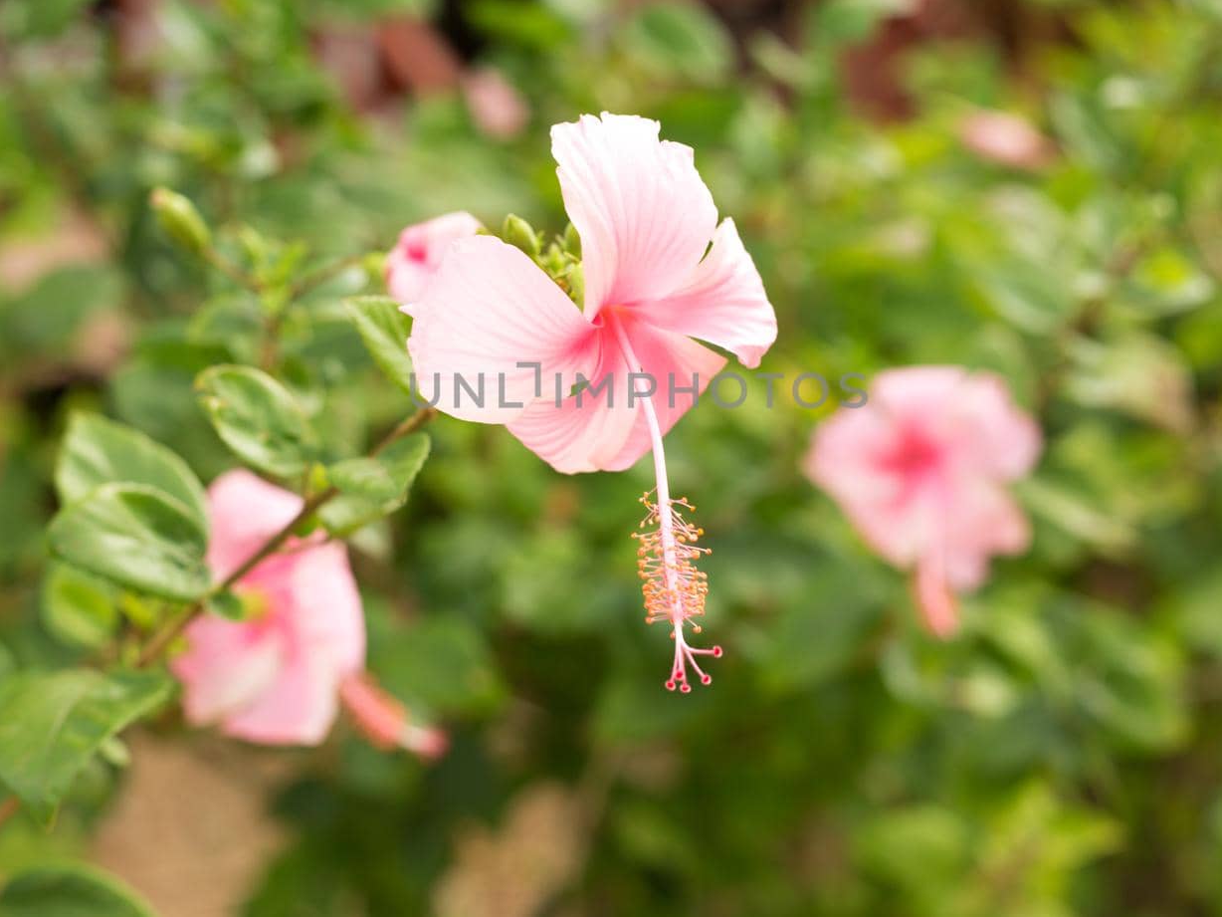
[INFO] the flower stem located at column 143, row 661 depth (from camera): 460 mm
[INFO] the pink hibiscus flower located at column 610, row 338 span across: 76 mm
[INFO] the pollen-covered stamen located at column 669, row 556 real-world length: 82 mm
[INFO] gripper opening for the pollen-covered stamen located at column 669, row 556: 15 mm
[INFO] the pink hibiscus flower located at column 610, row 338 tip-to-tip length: 119 mm
